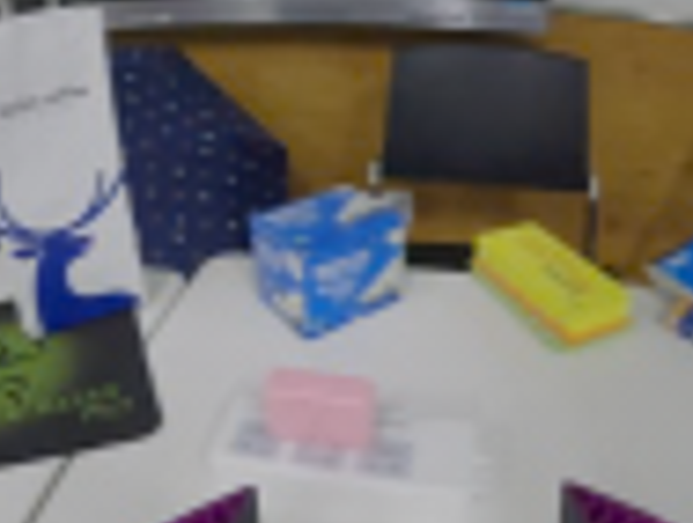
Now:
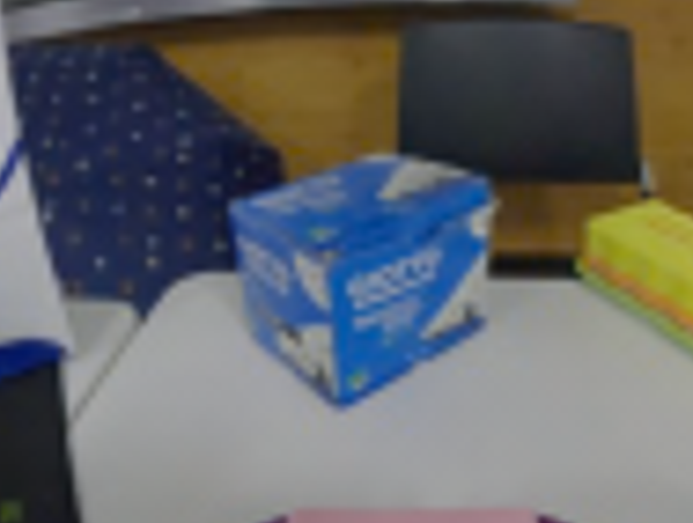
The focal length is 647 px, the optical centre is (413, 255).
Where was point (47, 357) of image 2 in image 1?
[126, 303]
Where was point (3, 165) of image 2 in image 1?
[111, 186]
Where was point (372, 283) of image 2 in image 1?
[328, 269]
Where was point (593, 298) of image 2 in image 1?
[476, 286]
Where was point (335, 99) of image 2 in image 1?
[336, 101]
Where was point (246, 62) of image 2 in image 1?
[261, 65]
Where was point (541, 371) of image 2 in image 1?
[429, 329]
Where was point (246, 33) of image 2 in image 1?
[263, 40]
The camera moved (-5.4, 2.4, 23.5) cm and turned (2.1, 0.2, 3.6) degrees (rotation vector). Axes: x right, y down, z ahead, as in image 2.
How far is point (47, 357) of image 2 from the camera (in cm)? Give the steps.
In image 1: (126, 303)
Lens distortion: too large to triangulate
Estimated depth ≈ 34.0 cm
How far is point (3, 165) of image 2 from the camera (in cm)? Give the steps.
In image 1: (111, 186)
Lens distortion: too large to triangulate
Estimated depth ≈ 29.1 cm
